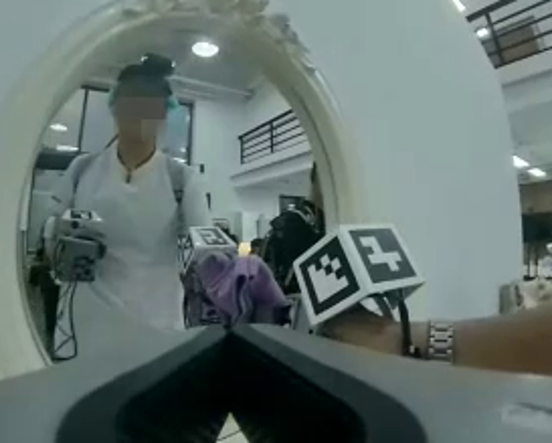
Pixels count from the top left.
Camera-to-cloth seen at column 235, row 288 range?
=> I'd estimate 14.8 in.
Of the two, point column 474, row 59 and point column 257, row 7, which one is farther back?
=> Point column 474, row 59, it's more distant.
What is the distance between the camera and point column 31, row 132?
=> 9.4 in or so.
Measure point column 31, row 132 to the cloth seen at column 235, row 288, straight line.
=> Roughly 11.6 in in a straight line.
